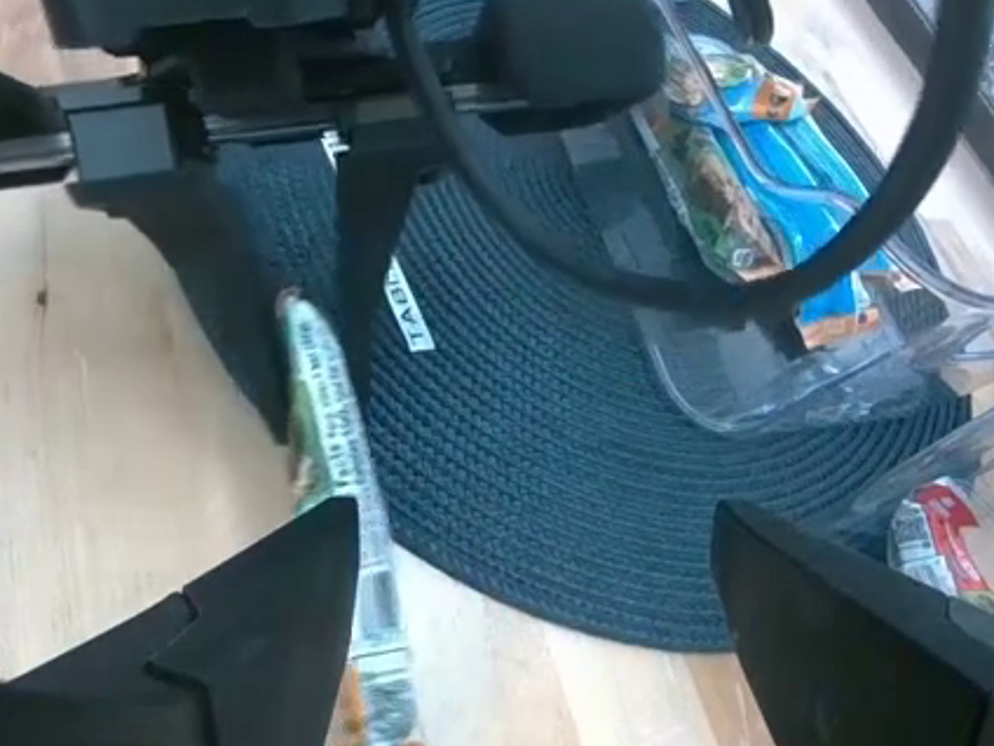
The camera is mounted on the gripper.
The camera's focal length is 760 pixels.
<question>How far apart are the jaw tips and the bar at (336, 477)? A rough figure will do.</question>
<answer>approx. 7 cm</answer>
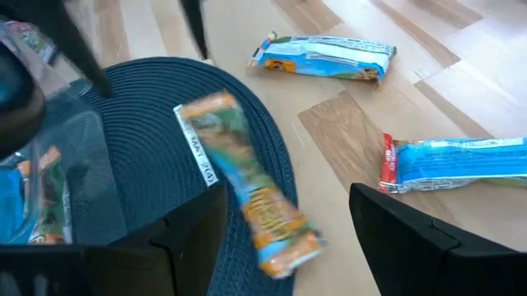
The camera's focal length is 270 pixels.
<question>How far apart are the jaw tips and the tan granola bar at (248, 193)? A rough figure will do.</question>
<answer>approx. 7 cm</answer>
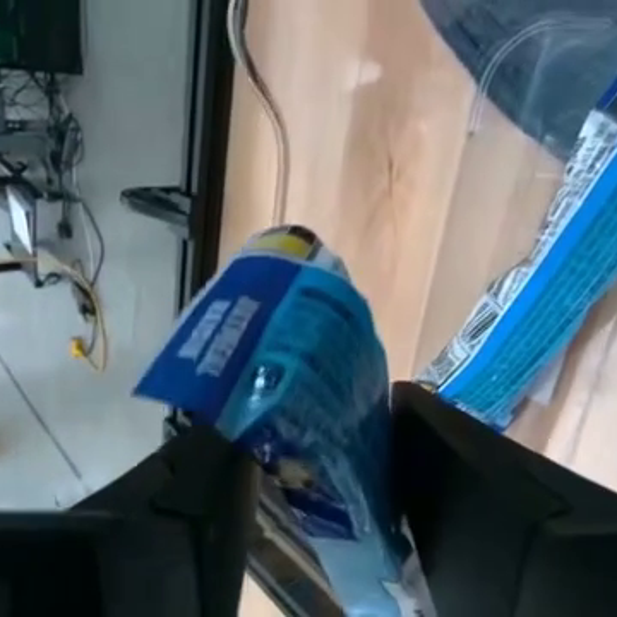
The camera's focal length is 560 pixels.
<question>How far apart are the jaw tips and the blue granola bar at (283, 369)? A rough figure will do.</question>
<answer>approx. 4 cm</answer>
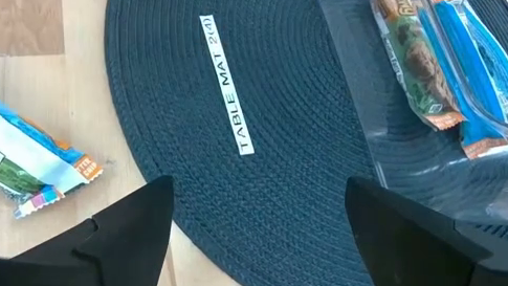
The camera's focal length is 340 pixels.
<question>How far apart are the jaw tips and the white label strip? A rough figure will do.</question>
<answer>approx. 11 cm</answer>
